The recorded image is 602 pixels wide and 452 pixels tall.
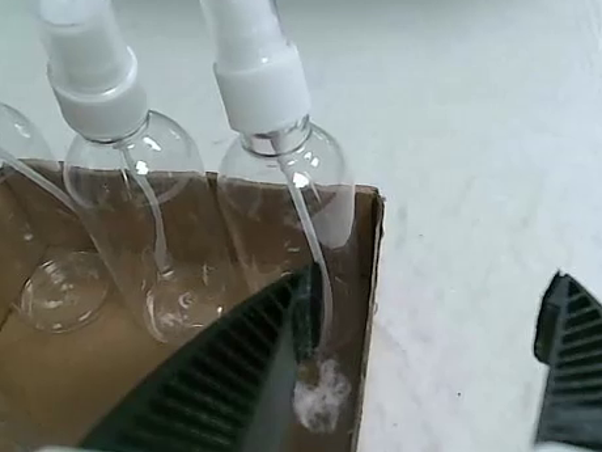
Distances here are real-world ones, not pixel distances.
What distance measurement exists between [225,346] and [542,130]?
25.1 centimetres

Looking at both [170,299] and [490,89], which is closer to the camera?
[170,299]

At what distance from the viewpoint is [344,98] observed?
1.104 ft

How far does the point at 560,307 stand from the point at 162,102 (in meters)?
0.28

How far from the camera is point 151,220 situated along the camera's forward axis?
0.20m

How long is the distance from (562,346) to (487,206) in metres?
0.18

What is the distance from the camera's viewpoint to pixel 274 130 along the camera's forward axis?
15.6cm

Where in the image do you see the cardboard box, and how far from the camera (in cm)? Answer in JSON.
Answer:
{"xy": [368, 244], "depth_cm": 22.0}

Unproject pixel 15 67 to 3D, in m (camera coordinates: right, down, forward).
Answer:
(-0.177, -0.099, 0.380)

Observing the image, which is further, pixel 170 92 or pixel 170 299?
pixel 170 92

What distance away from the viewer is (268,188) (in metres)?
0.17

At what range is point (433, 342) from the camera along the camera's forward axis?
23.5 cm

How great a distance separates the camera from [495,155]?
298 mm

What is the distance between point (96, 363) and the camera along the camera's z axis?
0.794 ft

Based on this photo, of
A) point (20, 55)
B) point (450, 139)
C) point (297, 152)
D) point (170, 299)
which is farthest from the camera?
point (20, 55)

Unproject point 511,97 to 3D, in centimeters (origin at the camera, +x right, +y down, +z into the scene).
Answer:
(11.8, -7.2, 32.5)

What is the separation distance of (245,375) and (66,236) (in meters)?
0.17

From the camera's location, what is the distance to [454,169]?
0.29m
